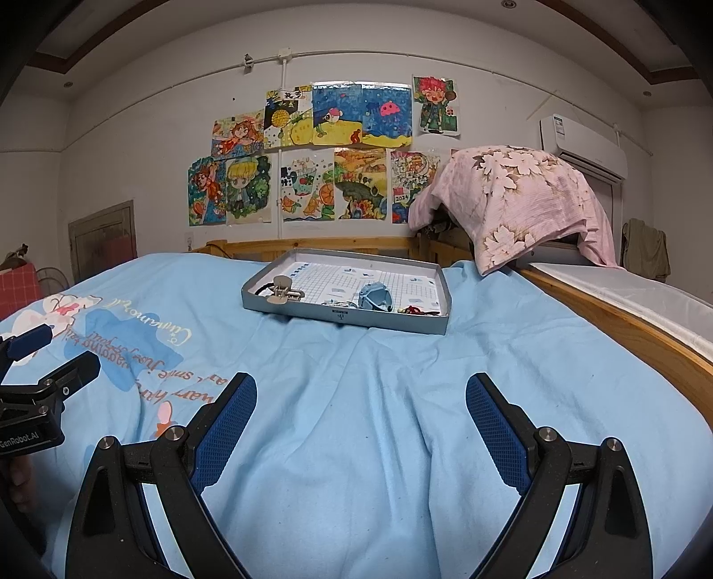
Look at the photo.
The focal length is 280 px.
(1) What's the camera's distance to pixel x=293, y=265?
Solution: 0.634 metres
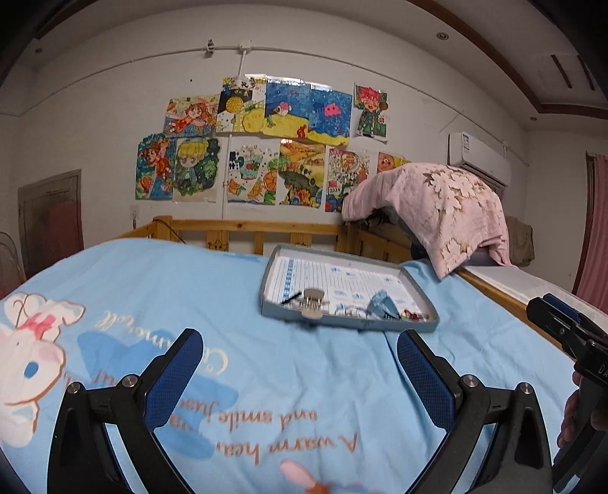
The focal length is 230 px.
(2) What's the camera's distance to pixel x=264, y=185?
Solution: 1.198 metres
